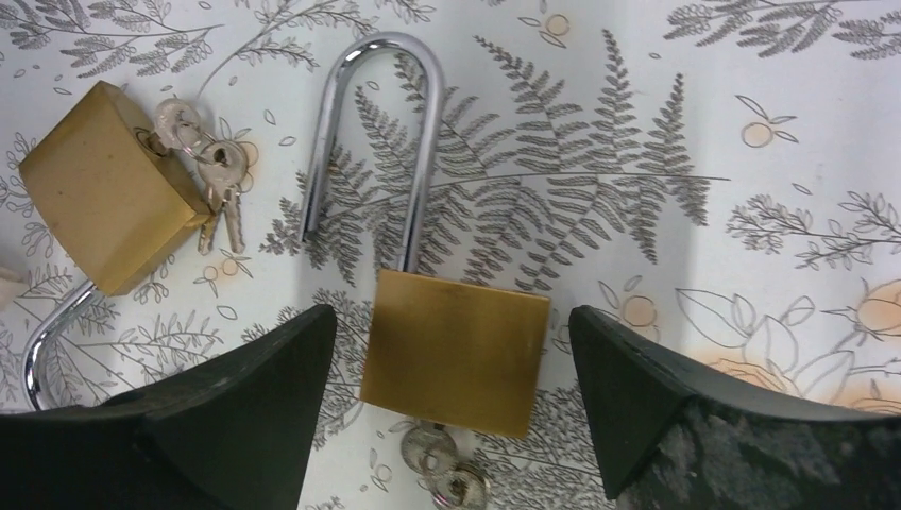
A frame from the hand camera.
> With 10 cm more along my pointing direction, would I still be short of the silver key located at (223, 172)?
No
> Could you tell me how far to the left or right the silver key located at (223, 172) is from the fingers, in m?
From here, 0.089 m left.
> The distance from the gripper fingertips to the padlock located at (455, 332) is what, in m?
Roughly 0.006 m.
